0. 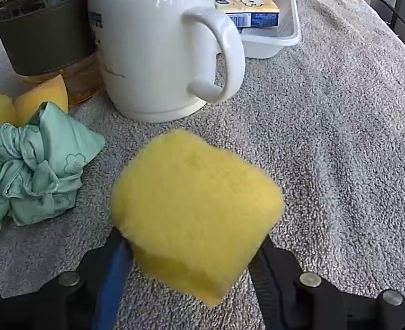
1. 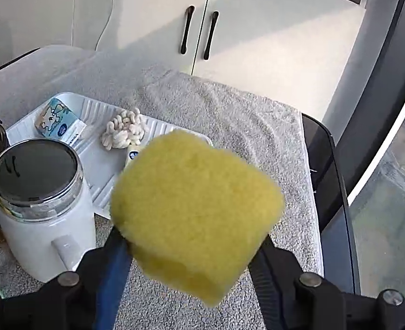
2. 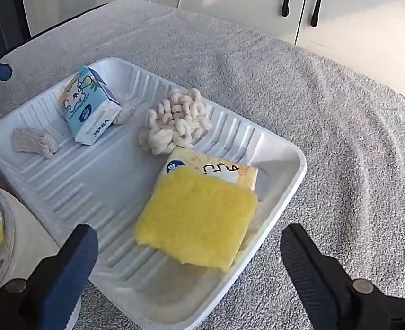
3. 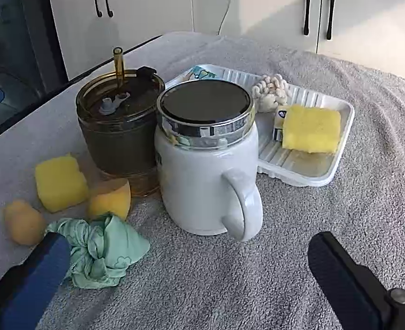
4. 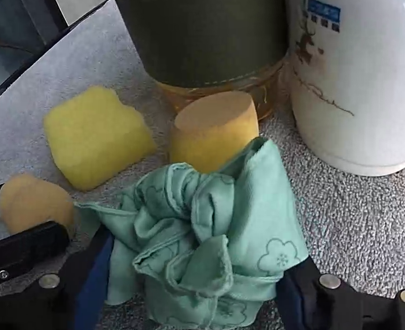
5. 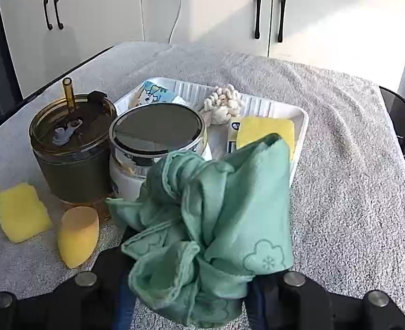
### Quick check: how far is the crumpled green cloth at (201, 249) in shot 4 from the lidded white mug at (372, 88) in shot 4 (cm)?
Around 8.3 centimeters

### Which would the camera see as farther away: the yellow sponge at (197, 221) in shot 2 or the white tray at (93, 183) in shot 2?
The white tray

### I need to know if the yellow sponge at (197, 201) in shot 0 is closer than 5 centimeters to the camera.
No

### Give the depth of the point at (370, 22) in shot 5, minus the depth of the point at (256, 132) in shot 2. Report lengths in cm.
29.6 centimeters

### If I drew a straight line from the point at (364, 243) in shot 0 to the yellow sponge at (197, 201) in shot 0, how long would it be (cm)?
Around 10.2 centimeters

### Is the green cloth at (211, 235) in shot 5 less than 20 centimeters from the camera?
Yes

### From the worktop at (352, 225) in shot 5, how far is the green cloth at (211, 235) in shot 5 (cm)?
Around 26.2 centimeters

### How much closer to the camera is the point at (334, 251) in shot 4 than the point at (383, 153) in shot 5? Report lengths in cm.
26.2 centimeters

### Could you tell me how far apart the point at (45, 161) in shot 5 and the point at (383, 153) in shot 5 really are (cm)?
Around 43.7 centimeters

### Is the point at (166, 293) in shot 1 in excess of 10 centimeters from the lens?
Yes

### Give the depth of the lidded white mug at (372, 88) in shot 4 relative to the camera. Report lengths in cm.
Around 9.2 centimeters

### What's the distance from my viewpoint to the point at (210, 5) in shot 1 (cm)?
Around 62.4 centimeters

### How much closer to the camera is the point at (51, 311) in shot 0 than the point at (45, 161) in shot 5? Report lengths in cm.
16.3 centimeters

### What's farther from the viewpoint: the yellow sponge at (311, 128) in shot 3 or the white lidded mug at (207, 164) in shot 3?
The yellow sponge

